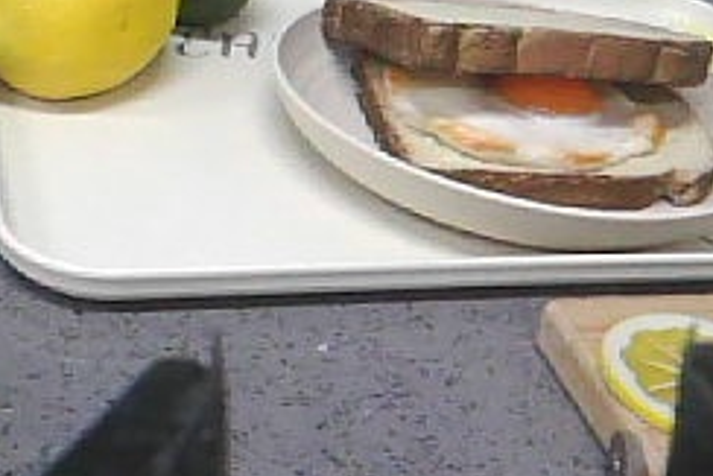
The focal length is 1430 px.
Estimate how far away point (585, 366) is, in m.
0.41
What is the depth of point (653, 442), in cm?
37.8
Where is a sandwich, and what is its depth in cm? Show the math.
Location: (501, 97)
Edges: (354, 80), (702, 126)
Size in the image = sqrt((702 - 354)^2 + (126 - 80)^2) = 351 px
True size: about 13.8 cm
Depth = focal length * true size / size in the image = 1430 * 13.8 / 351 = 56.2 cm
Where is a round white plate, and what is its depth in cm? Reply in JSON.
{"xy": [667, 223], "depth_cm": 48.2}
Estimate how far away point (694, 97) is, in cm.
58.5
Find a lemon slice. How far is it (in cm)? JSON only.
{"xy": [644, 348], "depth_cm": 41.5}
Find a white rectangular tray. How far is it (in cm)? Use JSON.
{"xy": [176, 185], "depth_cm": 48.5}
